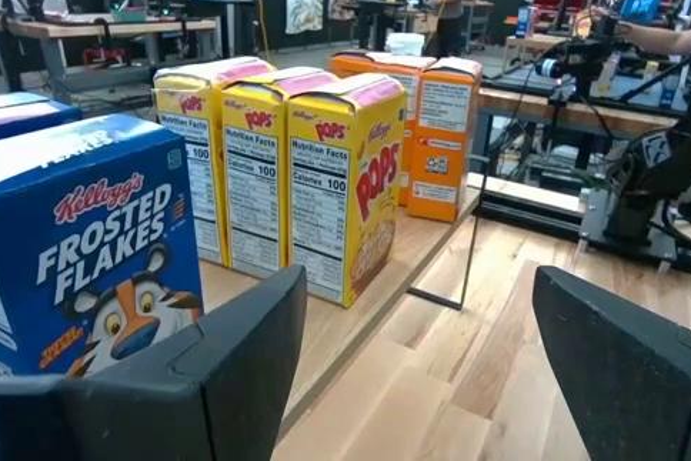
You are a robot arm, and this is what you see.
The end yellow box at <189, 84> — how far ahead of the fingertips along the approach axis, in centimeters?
17.4 centimeters

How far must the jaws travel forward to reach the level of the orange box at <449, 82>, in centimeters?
26.1 centimeters

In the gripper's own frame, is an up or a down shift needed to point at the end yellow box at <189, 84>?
up

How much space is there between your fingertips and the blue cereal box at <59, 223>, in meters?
0.116 meters

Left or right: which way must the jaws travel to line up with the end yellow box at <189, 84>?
left

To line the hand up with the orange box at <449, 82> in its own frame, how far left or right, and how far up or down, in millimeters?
right 37 millimeters, up 26 millimeters

